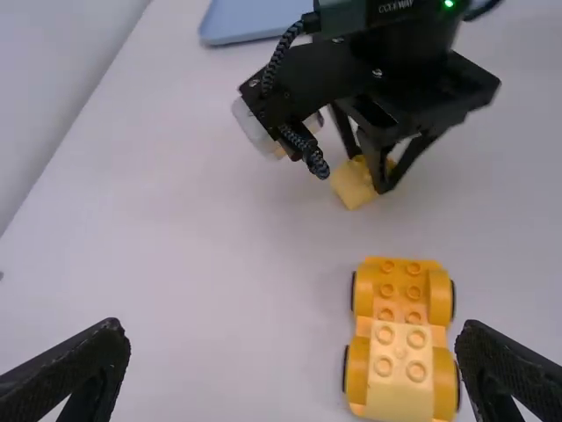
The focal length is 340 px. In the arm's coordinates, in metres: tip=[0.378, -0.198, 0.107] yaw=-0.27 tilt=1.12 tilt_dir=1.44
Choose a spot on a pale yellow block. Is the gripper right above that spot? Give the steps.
Pale yellow block: pixel (400, 358)
Where the gripper would land: (348, 400)
Offset right in the image ≈ 0.031 m
Offset up in the image ≈ 0.016 m
Image right, in the arm's axes = (cos(yaw), sin(yaw)) = (cos(-0.27), sin(-0.27)) = (0.964, -0.267)
Image up, in the arm's axes = (-sin(yaw), cos(yaw)) = (0.267, 0.964)
Move = offset right × image right + offset up × image up = 0.031 × (0.964, -0.267) + 0.016 × (0.267, 0.964) = (0.034, 0.007) m
New position = tip + move = (0.378, -0.198) + (0.034, 0.007) = (0.412, -0.191) m
Distance to move = √(0.034² + 0.007²) = 0.035 m
Lined up (within 0.02 m)? 0.035 ≥ 0.02, so no
